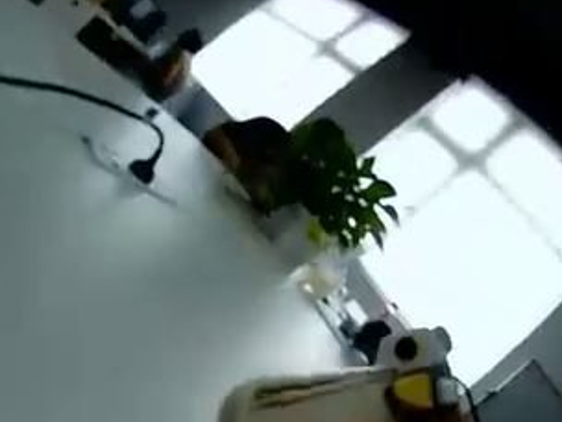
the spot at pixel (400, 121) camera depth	112 inches
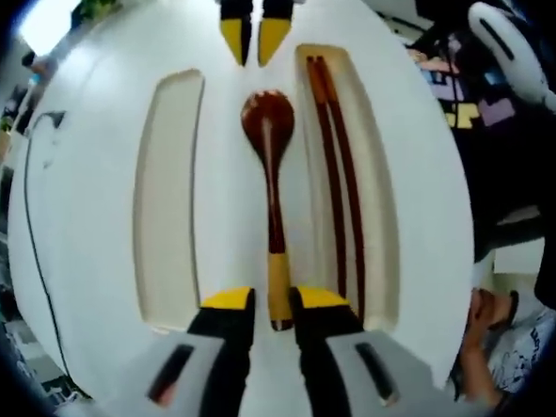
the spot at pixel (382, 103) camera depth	6 inches
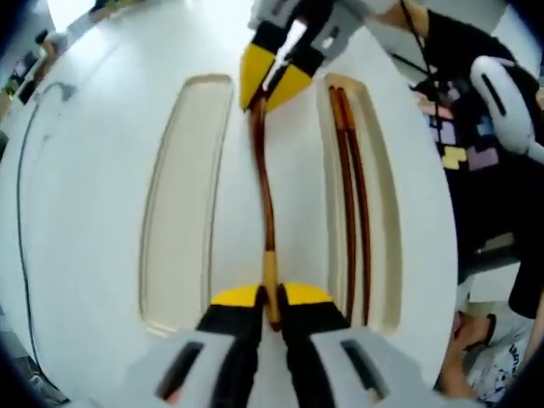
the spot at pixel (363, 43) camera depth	10 inches
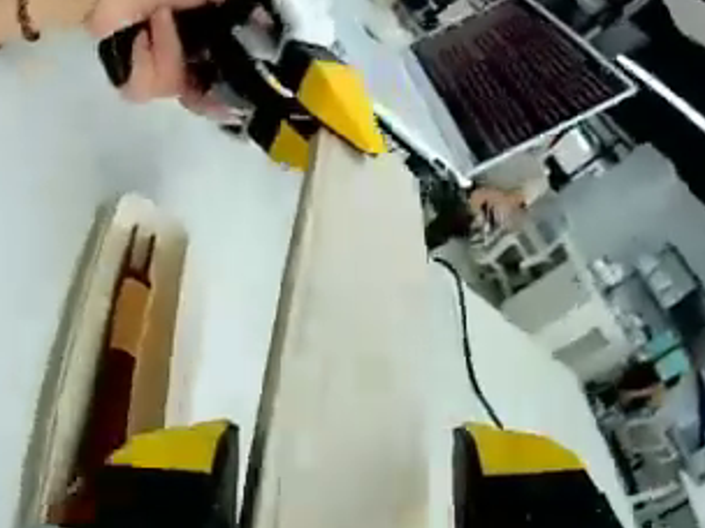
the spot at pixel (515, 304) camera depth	129 inches
